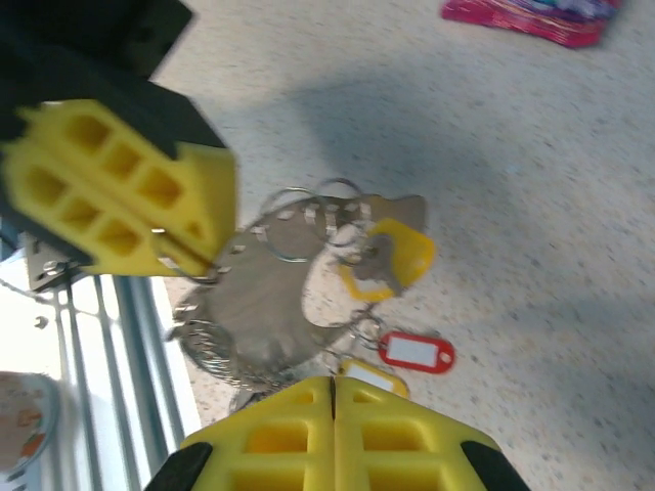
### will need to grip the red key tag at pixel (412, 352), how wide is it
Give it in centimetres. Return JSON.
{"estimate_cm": 2.1}

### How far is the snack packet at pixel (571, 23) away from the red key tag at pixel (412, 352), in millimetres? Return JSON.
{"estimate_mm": 272}

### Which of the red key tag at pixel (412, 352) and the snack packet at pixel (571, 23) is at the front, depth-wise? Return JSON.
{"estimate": "red key tag"}

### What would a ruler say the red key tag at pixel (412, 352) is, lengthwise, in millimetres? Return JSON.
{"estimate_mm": 48}

